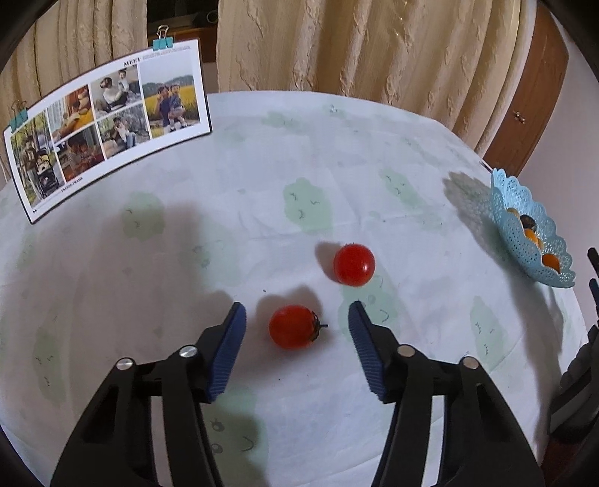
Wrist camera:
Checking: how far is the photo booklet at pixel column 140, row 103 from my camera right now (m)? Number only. 0.187
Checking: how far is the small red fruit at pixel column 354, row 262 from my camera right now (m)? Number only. 0.146
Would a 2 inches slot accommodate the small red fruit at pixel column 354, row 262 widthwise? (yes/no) yes
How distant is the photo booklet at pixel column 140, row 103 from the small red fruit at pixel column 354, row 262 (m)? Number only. 0.291
